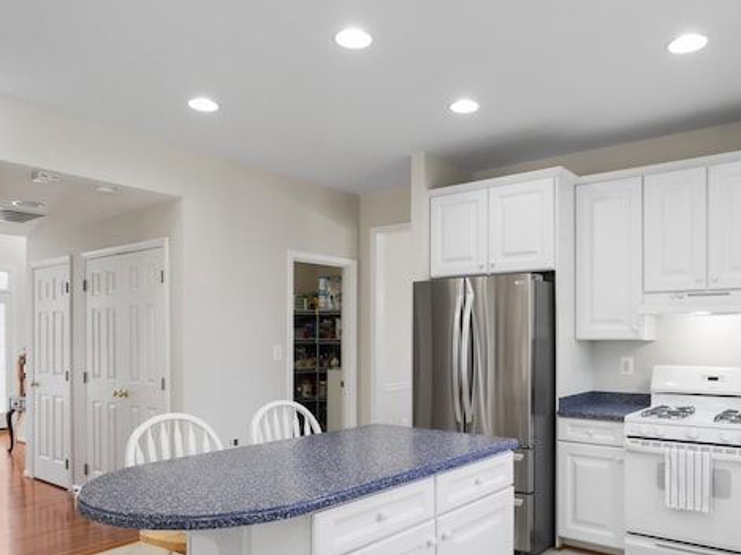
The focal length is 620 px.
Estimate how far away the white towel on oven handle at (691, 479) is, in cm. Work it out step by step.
Edges: (688, 446), (688, 512)
Physical size ≈ 34.9 cm
Size in the image = 512 - 446 = 66 px
Depth = focal length × physical size / size in the image = 620 × 34.9 / 66 = 327.8 cm
